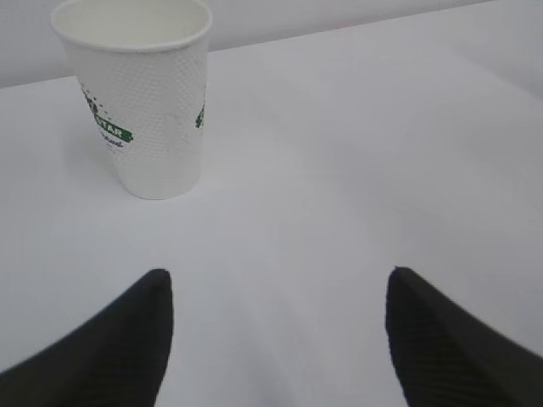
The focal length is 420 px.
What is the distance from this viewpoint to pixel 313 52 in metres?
0.475

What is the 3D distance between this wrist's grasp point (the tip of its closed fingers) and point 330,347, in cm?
11.2

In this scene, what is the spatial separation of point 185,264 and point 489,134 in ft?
0.938

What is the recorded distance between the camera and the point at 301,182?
31.1 centimetres

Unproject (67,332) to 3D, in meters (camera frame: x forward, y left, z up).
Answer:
(0.216, 0.105, -0.073)

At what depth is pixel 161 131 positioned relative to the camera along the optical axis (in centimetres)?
24.7

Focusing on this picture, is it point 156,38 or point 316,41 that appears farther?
point 316,41

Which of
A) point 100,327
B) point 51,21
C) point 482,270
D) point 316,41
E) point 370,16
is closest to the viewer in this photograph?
point 100,327

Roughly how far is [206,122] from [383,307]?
0.707ft

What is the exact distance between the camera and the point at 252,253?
10.22 inches

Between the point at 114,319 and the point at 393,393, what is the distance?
16.0 centimetres

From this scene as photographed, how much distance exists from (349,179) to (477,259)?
0.332ft

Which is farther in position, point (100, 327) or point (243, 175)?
point (243, 175)

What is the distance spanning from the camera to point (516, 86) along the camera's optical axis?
437 millimetres

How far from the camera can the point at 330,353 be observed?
214 millimetres

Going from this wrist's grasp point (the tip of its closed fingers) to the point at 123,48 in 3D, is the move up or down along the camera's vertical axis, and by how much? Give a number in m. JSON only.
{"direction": "up", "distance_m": 0.100}

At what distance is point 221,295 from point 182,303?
0.022 m

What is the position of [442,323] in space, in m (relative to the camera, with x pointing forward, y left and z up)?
(0.087, -0.035, -0.028)

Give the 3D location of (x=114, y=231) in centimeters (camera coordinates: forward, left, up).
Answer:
(26.8, 10.0, -2.7)

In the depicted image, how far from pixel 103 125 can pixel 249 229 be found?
0.358 ft

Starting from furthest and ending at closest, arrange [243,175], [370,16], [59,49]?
[370,16] → [59,49] → [243,175]

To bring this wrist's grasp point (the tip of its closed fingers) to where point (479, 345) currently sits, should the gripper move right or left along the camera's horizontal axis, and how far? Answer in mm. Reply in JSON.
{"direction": "right", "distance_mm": 37}

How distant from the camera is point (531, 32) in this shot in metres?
0.548

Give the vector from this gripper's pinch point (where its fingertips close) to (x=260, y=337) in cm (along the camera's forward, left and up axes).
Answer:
(9.8, 0.8, -4.5)

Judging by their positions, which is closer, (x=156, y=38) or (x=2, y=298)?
(x=2, y=298)

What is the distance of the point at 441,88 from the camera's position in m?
0.426

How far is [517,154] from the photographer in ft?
1.146
